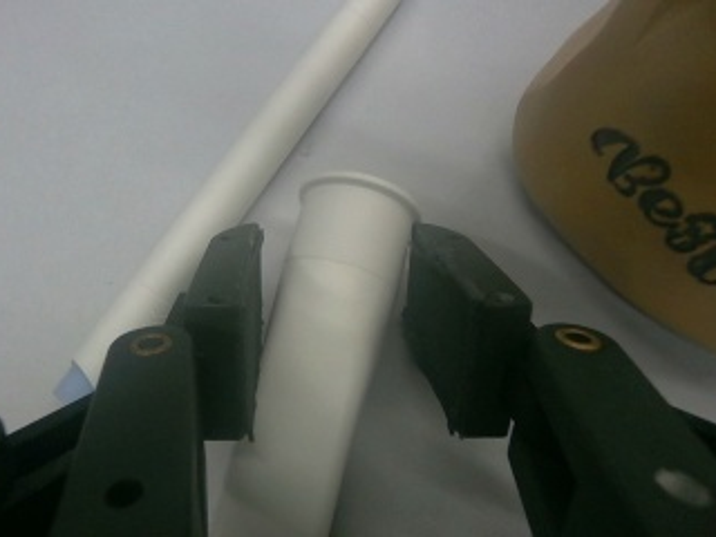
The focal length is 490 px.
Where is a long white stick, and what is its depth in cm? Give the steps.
Position in the image: (276, 146)
Endpoints: (204, 182), (245, 213)
Span in the image = √((245 − 204)² + (213 − 182)²) = 51 px
Physical span ≈ 1.2 cm
Depth = focal length × physical span ÷ span in the image = 490 × 1.2 ÷ 51 = 11.5 cm
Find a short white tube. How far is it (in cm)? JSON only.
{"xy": [354, 213], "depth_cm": 8.1}
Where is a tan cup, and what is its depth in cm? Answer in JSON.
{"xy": [658, 146], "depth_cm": 7.5}
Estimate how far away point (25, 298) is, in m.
0.12
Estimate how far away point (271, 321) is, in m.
0.08
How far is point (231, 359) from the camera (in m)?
0.07
